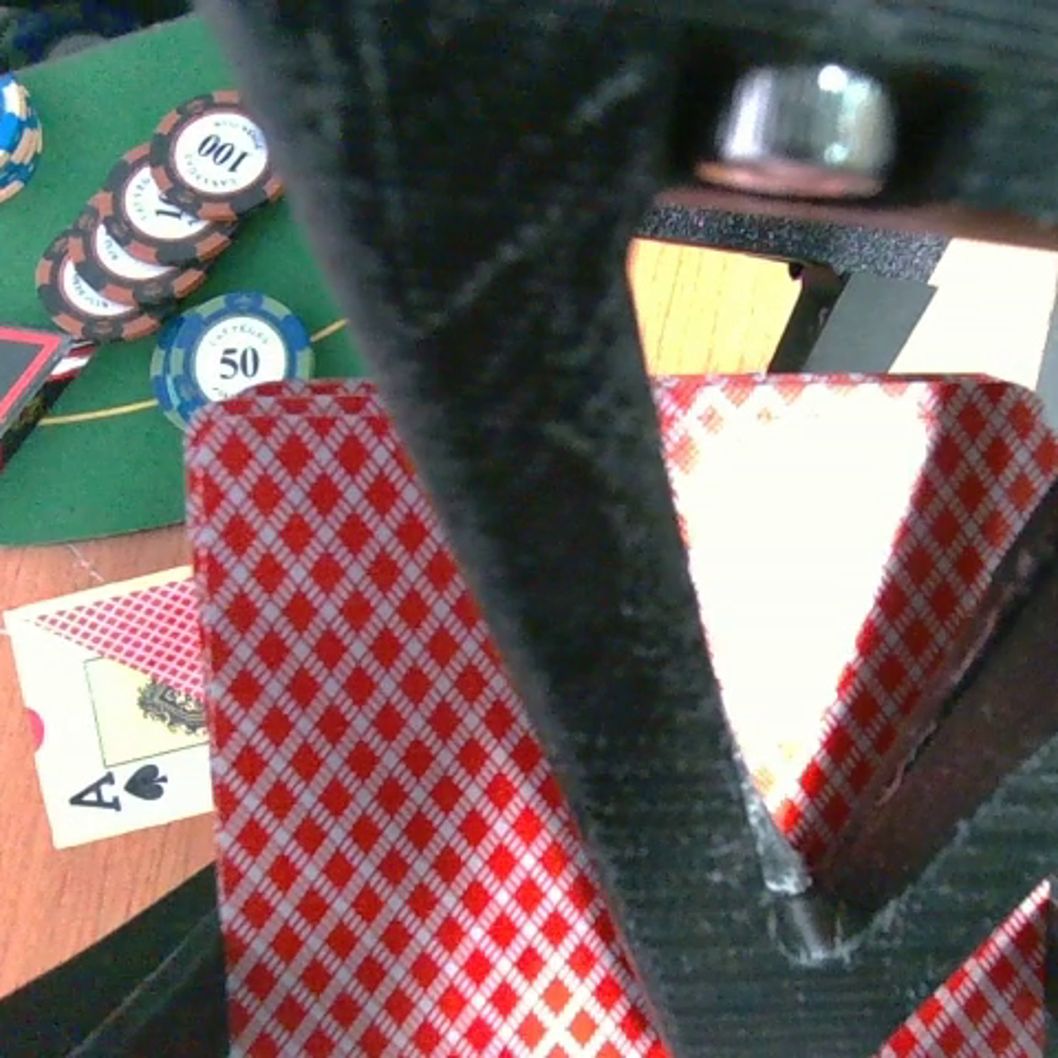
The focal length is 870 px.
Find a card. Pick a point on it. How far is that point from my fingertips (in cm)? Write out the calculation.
Where the fingertips would meet: pixel (659, 843), depth ≈ 9.5 cm
Card: pixel (111, 688), depth ≈ 22.5 cm
Ahead = object depth - fingertip depth = 22.5 - 9.5 = 13.0 cm
Right of the fingertips ≈ -14.4 cm
Down from the fingertips ≈ 0.7 cm
Total distance = √(ahead² + right² + down²) = √(13.0² + (-14.4)² + 0.7²) = 19.4 cm
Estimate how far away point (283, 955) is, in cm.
6.2
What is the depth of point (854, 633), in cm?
6.4
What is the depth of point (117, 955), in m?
0.059
